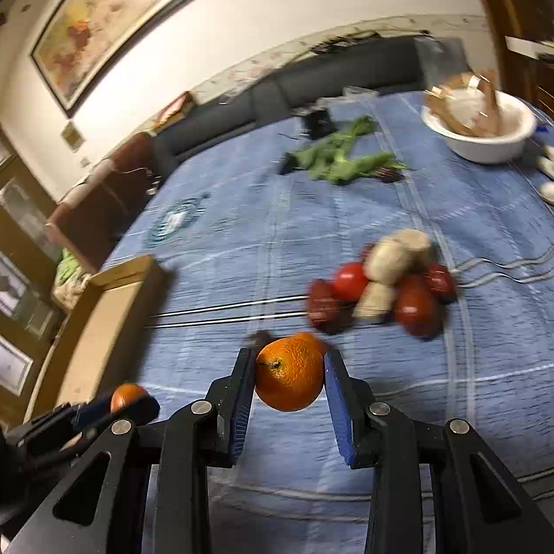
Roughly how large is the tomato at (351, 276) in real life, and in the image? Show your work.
True span ≈ 3.2 cm
Opposite edges: (340, 300), (359, 261)
Span in pixels = √((359 - 340)² + (300 - 261)²) = 43 px
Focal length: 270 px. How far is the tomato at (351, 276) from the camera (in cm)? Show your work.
Distance = focal length · true span / span in pixels = 270 · 3.2 / 43 = 20.1 cm
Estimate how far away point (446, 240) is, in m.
0.190
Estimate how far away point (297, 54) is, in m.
0.999
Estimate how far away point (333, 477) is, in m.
0.129
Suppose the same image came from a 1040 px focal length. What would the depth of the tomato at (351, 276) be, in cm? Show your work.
Distance = focal length · true span / span in pixels = 1040 · 3.2 / 43 = 77.4 cm
